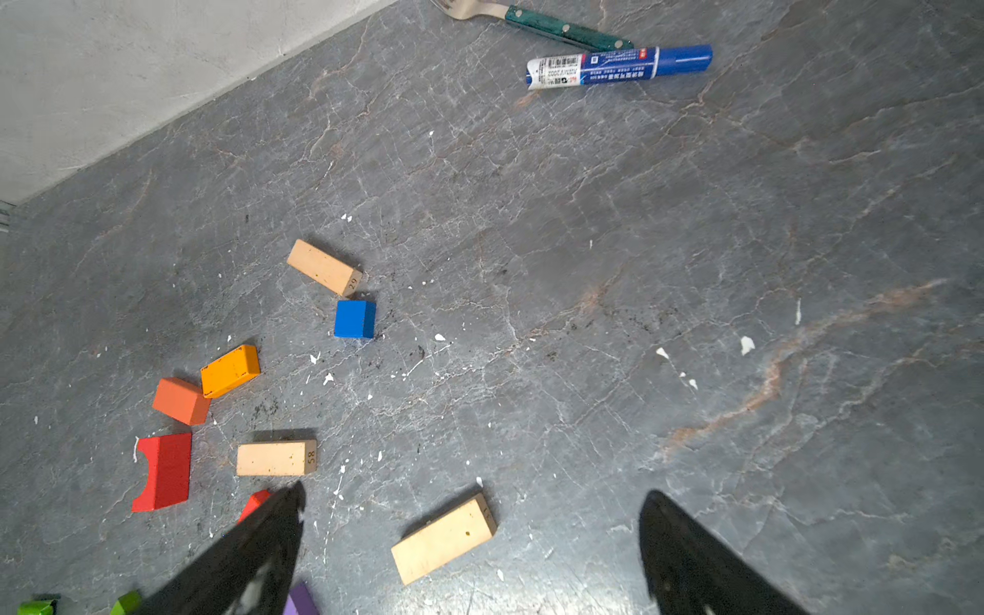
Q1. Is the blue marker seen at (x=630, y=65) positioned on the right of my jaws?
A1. Yes

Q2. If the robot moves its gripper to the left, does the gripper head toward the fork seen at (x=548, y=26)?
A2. No

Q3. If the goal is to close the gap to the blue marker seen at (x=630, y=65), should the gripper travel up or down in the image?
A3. Up

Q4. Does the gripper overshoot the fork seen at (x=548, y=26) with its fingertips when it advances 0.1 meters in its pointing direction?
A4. No

